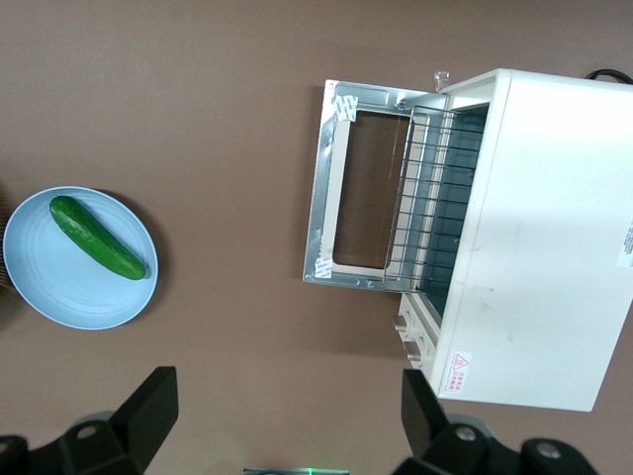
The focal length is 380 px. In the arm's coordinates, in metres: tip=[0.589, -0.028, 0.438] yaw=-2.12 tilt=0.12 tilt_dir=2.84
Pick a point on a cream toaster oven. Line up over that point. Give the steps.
Cream toaster oven: at (538, 238)
Going straight down, the gripper lands at: (306, 202)
Gap right in the picture: about 0.237 m
Gap up in the picture: about -0.011 m
Picture right, in the arm's axes = (cos(yaw), sin(yaw)) = (cos(-2.12), sin(-2.12)) = (-0.522, -0.853)
Picture up, in the arm's axes = (-sin(yaw), cos(yaw)) = (0.853, -0.522)
Move = gap right * picture right + gap up * picture up = 0.237 * (-0.522, -0.853) + (-0.011) * (0.853, -0.522) = (-0.133, -0.196) m
New position = tip + move = (0.589, -0.028) + (-0.133, -0.196) = (0.456, -0.224) m
Distance to move = sqrt((-0.133)^2 + (-0.196)^2) = 0.237 m
Lined up already (within 0.02 m)? 0.237 >= 0.02, so no
